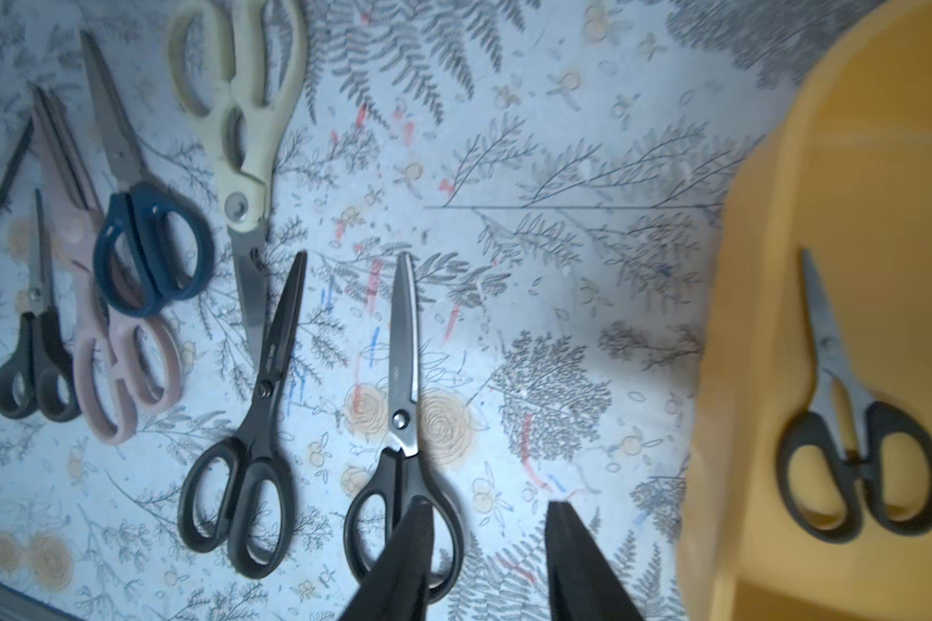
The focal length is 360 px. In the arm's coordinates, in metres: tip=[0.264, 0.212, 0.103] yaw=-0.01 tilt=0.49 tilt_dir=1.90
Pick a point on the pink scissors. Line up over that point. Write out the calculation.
Pink scissors: pixel (75, 214)
Where the gripper would land: (520, 424)
Error right in the picture ≈ -0.269 m
Error up in the picture ≈ 0.105 m
Picture right, in the arm's axes = (cos(yaw), sin(yaw)) = (cos(-0.01), sin(-0.01)) = (1.000, -0.010)
Picture up, in the arm's axes = (-sin(yaw), cos(yaw)) = (0.010, 1.000)
Move = error right × picture right + error up × picture up = -0.269 × (1.000, -0.010) + 0.105 × (0.010, 1.000) = (-0.268, 0.108) m
Goal = tip + move = (0.264, 0.212) + (-0.268, 0.108) = (-0.004, 0.320) m
Distance to move = √((-0.268)² + 0.108²) = 0.289 m
Already lined up (within 0.02 m)? 0.289 ≥ 0.02, so no
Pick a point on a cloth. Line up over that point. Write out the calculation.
Cloth: pixel (523, 138)
Where the gripper would land: (520, 424)
Error right in the picture ≈ 0.000 m
Error up in the picture ≈ 0.133 m
Picture right, in the arm's axes = (cos(yaw), sin(yaw)) = (cos(-0.01), sin(-0.01)) = (1.000, -0.010)
Picture up, in the arm's axes = (-sin(yaw), cos(yaw)) = (0.010, 1.000)
Move = error right × picture right + error up × picture up = 0.000 × (1.000, -0.010) + 0.133 × (0.010, 1.000) = (0.001, 0.133) m
Goal = tip + move = (0.264, 0.212) + (0.001, 0.133) = (0.265, 0.345) m
Distance to move = √(0.001² + 0.133²) = 0.133 m
Already lined up (within 0.02 m)? 0.133 ≥ 0.02, so no
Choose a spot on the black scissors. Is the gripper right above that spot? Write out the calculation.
Black scissors: pixel (257, 465)
Where the gripper would land: (520, 424)
Error right in the picture ≈ -0.146 m
Error up in the picture ≈ -0.027 m
Picture right, in the arm's axes = (cos(yaw), sin(yaw)) = (cos(-0.01), sin(-0.01)) = (1.000, -0.010)
Picture up, in the arm's axes = (-sin(yaw), cos(yaw)) = (0.010, 1.000)
Move = error right × picture right + error up × picture up = -0.146 × (1.000, -0.010) + (-0.027) × (0.010, 1.000) = (-0.146, -0.026) m
Goal = tip + move = (0.264, 0.212) + (-0.146, -0.026) = (0.118, 0.186) m
Distance to move = √((-0.146)² + (-0.026)²) = 0.148 m
Lined up (within 0.02 m)? 0.148 ≥ 0.02, so no
